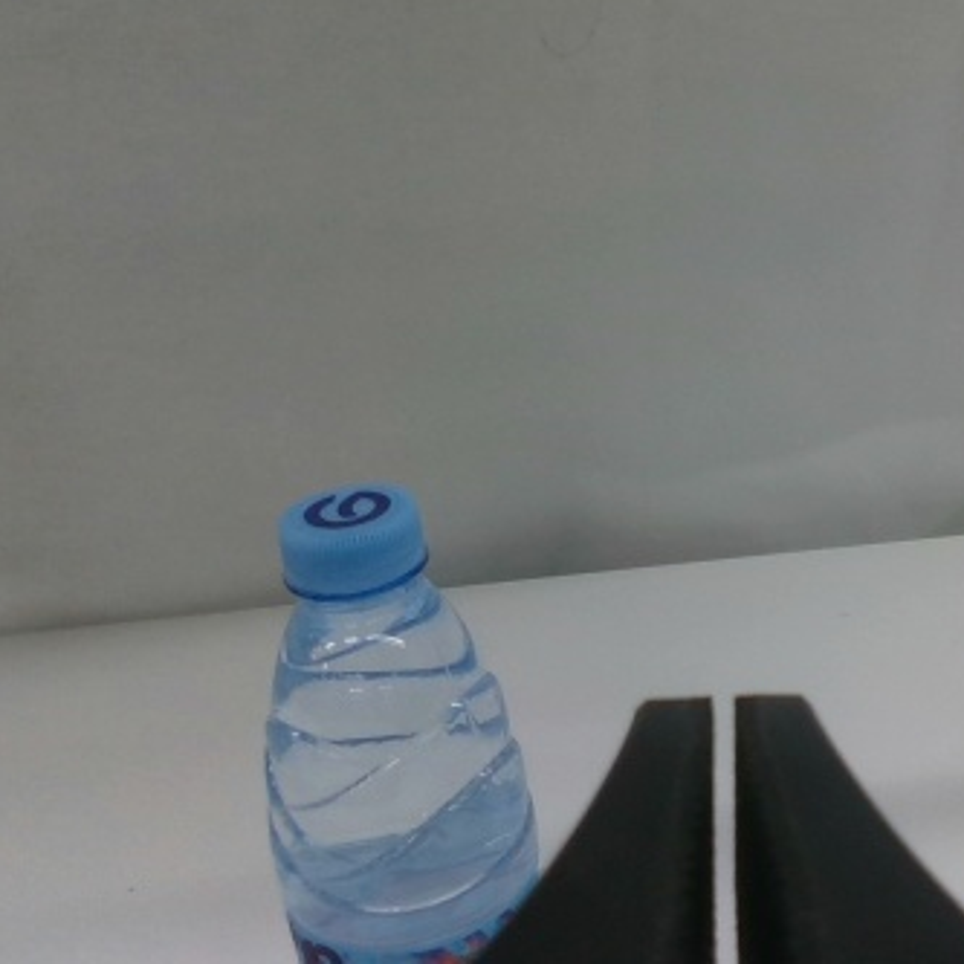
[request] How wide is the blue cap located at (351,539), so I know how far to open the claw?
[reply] about 29 millimetres
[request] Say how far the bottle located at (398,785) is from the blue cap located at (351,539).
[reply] about 57 millimetres
